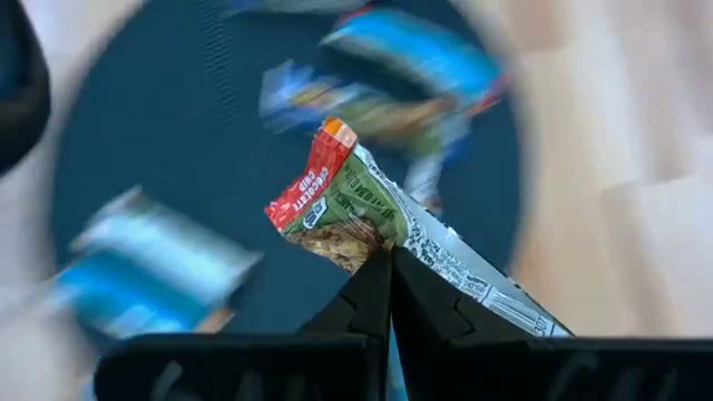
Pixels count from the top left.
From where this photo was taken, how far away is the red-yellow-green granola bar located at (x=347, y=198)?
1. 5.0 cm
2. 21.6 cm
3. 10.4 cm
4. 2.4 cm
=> 3
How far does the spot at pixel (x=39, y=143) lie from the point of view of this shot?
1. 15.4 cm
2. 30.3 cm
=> 2
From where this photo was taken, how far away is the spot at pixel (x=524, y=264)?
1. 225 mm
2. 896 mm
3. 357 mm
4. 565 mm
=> 1
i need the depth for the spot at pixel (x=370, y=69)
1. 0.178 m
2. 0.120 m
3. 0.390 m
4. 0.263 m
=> 4
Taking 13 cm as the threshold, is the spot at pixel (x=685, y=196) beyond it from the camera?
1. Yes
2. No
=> 1
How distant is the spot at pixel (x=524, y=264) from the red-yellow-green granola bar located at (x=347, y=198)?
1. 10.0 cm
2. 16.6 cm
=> 2
